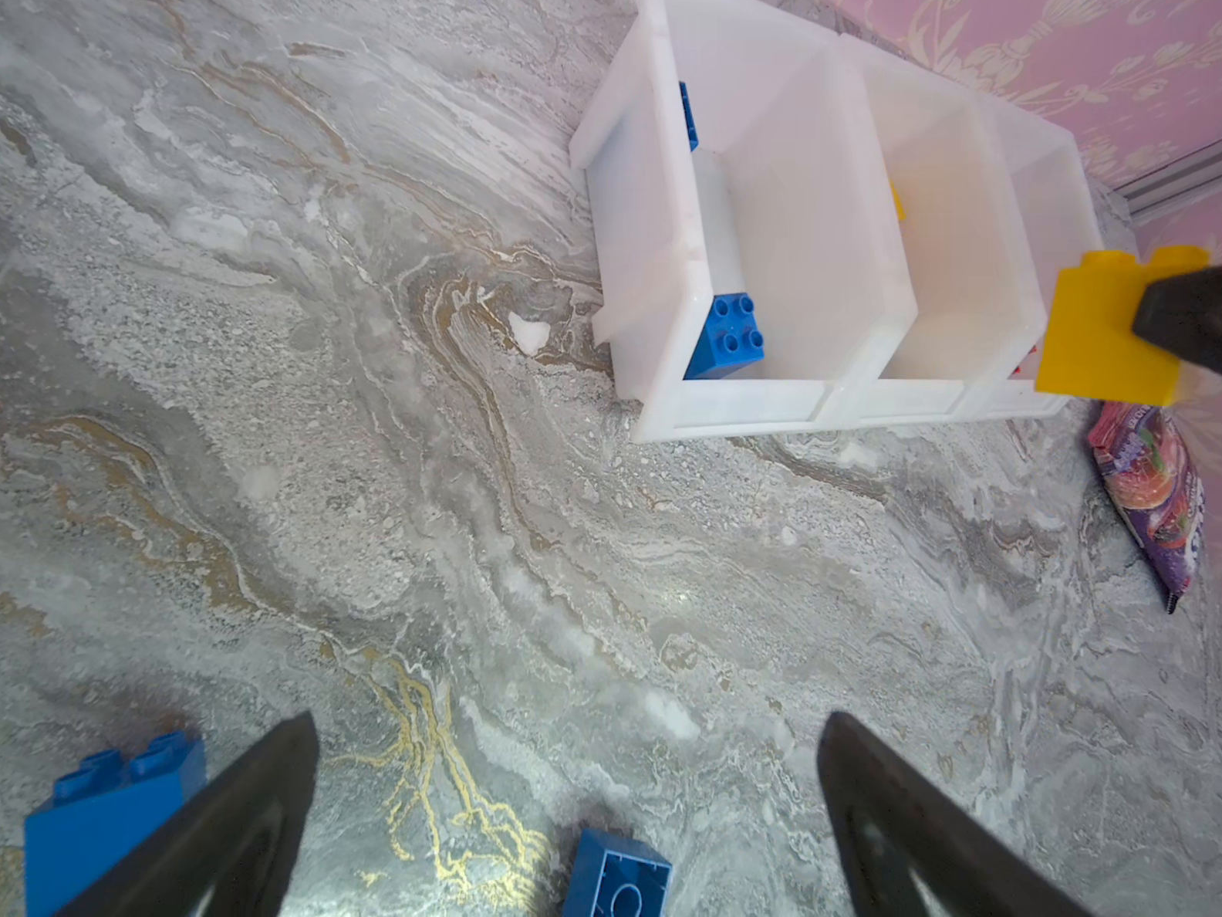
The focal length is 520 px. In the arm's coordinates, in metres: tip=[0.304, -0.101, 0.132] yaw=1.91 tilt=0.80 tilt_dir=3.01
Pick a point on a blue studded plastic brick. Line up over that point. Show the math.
Blue studded plastic brick: at (118, 799)
Spot straight below the gripper: (429, 655)
Gap right in the picture ≈ -0.085 m
Gap up in the picture ≈ -0.024 m
Picture right, in the arm's axes = (cos(yaw), sin(yaw)) = (cos(1.91), sin(1.91)) = (-0.333, 0.943)
Picture up, in the arm's axes = (-sin(yaw), cos(yaw)) = (-0.943, -0.333)
Move = gap right × picture right + gap up × picture up = -0.085 × (-0.333, 0.943) + (-0.024) × (-0.943, -0.333) = (0.051, -0.072) m
New position = tip + move = (0.304, -0.101) + (0.051, -0.072) = (0.355, -0.173) m
Distance to move = √(0.051² + (-0.072)²) = 0.088 m
Lined up to begin with (within 0.02 m)? 0.088 ≥ 0.02, so no
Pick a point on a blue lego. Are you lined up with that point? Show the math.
Blue lego: at (622, 873)
Spot straight below the gripper: (429, 655)
Gap right in the picture ≈ 0.072 m
Gap up in the picture ≈ -0.075 m
Picture right, in the arm's axes = (cos(yaw), sin(yaw)) = (cos(1.91), sin(1.91)) = (-0.333, 0.943)
Picture up, in the arm's axes = (-sin(yaw), cos(yaw)) = (-0.943, -0.333)
Move = gap right × picture right + gap up × picture up = 0.072 × (-0.333, 0.943) + (-0.075) × (-0.943, -0.333) = (0.047, 0.093) m
New position = tip + move = (0.304, -0.101) + (0.047, 0.093) = (0.351, -0.008) m
Distance to move = √(0.047² + 0.093²) = 0.104 m
Lined up (within 0.02 m)? 0.104 ≥ 0.02, so no
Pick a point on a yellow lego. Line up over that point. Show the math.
Yellow lego: at (1100, 362)
Spot straight below the gripper: (429, 655)
Gap right in the picture ≈ 0.178 m
Gap up in the picture ≈ 0.089 m
Picture right, in the arm's axes = (cos(yaw), sin(yaw)) = (cos(1.91), sin(1.91)) = (-0.333, 0.943)
Picture up, in the arm's axes = (-sin(yaw), cos(yaw)) = (-0.943, -0.333)
Move = gap right × picture right + gap up × picture up = 0.178 × (-0.333, 0.943) + 0.089 × (-0.943, -0.333) = (-0.143, 0.138) m
New position = tip + move = (0.304, -0.101) + (-0.143, 0.138) = (0.161, 0.037) m
Distance to move = √((-0.143)² + 0.138²) = 0.199 m
Lined up to begin with (within 0.02 m)? 0.199 ≥ 0.02, so no
